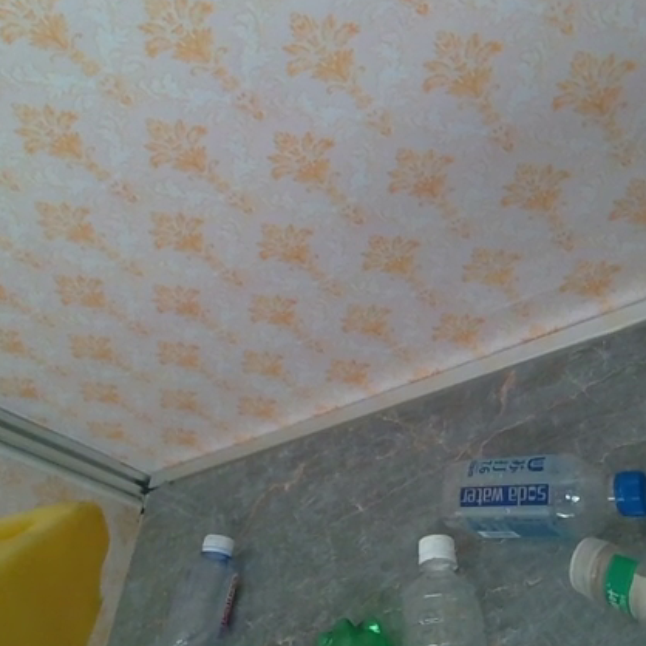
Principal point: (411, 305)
**Question:** Starting at the gripper's fingertips, how far do you go along each camera axis (x right, y up, z backward) to get to the blue-labelled bottle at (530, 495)? Answer in centimetres as x, y, z.
**Answer:** (9.1, -10.9, -36.5)

